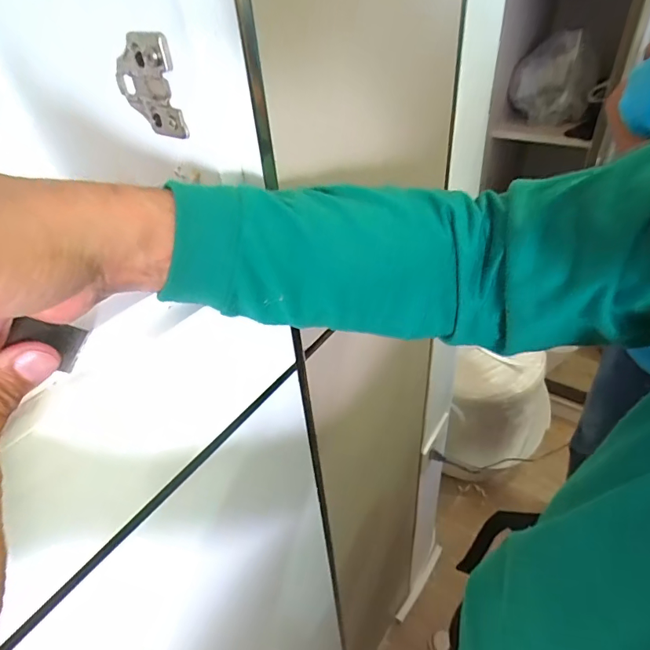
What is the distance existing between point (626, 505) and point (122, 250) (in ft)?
0.92

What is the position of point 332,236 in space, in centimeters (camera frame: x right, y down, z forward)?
(0.4, -4.9, 24.9)

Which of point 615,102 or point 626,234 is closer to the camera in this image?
point 626,234

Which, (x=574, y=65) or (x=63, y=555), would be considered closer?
(x=63, y=555)

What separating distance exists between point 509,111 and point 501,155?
0.11 meters

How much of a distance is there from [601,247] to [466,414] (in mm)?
1124

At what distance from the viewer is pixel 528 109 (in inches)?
46.53

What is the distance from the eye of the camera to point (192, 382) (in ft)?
1.01

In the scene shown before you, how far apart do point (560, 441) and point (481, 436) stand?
0.49 metres

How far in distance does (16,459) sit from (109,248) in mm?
106

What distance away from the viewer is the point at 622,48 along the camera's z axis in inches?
40.16

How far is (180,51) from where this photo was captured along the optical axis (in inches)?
9.99

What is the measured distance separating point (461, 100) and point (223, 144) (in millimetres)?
537

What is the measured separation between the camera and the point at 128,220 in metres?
0.20

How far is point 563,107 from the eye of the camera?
3.869 ft

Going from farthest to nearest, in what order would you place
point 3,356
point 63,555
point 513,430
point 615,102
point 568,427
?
1. point 568,427
2. point 513,430
3. point 615,102
4. point 63,555
5. point 3,356

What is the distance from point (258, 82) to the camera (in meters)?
0.25

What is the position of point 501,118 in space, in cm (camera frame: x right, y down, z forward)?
(48.5, -56.9, 122.9)

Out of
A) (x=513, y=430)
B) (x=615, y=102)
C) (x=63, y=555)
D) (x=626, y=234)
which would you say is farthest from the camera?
(x=513, y=430)

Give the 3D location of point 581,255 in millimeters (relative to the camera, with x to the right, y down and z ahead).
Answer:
(141, -38, 246)

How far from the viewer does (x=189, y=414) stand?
0.984 feet

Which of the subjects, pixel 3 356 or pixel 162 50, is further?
pixel 162 50

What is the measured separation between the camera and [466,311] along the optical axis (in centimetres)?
29.9
